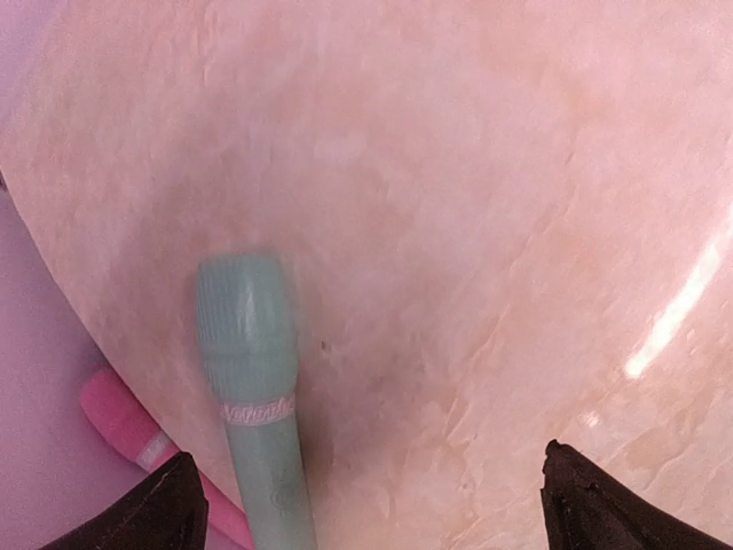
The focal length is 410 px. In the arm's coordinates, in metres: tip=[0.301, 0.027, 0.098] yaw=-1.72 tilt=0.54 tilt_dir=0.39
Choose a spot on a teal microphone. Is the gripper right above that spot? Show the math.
Teal microphone: pixel (247, 350)
Spot straight below the gripper: (426, 388)
Offset right in the picture ≈ -0.071 m
Offset up in the picture ≈ 0.020 m
Picture right, in the arm's axes = (cos(yaw), sin(yaw)) = (cos(-1.72), sin(-1.72)) = (-0.149, -0.989)
Picture up, in the arm's axes = (-sin(yaw), cos(yaw)) = (0.989, -0.149)
Move = offset right × picture right + offset up × picture up = -0.071 × (-0.149, -0.989) + 0.020 × (0.989, -0.149) = (0.030, 0.067) m
Target = tip + move = (0.301, 0.027) + (0.030, 0.067) = (0.331, 0.094) m
Distance to move = √(0.030² + 0.067²) = 0.073 m
Lined up (within 0.02 m)? 0.073 ≥ 0.02, so no
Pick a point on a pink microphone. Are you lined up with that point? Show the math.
Pink microphone: pixel (110, 406)
Spot straight below the gripper: (426, 388)
Offset right in the picture ≈ -0.200 m
Offset up in the picture ≈ -0.031 m
Picture right, in the arm's axes = (cos(yaw), sin(yaw)) = (cos(-1.72), sin(-1.72)) = (-0.149, -0.989)
Picture up, in the arm's axes = (-sin(yaw), cos(yaw)) = (0.989, -0.149)
Move = offset right × picture right + offset up × picture up = -0.200 × (-0.149, -0.989) + (-0.031) × (0.989, -0.149) = (-0.001, 0.202) m
Target = tip + move = (0.301, 0.027) + (-0.001, 0.202) = (0.300, 0.229) m
Distance to move = √((-0.001)² + 0.202²) = 0.202 m
Lined up (within 0.02 m)? 0.202 ≥ 0.02, so no
